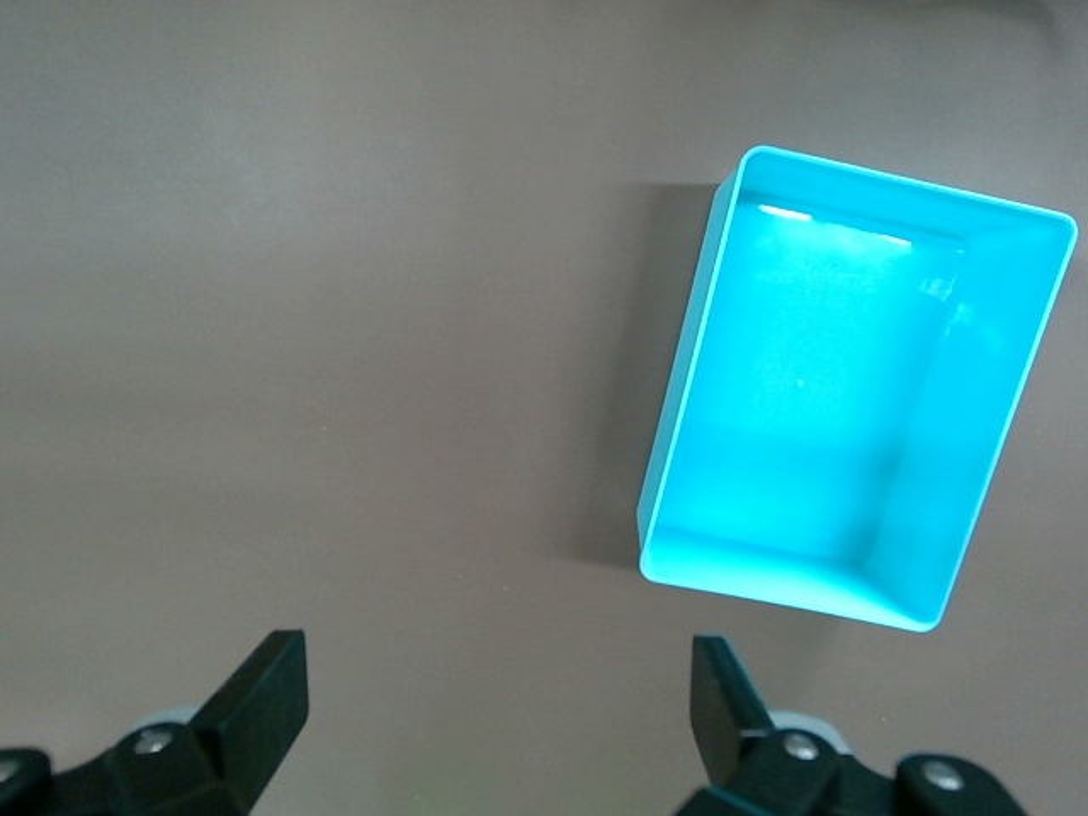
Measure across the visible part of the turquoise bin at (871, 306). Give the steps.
Real size ≈ 32.4 cm
Edge pixels: (799, 607), (904, 178)
Apparent size = √((904 − 799)² + (607 − 178)²) = 442 px
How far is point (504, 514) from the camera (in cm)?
59.3
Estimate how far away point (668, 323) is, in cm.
56.1
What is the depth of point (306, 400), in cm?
57.2
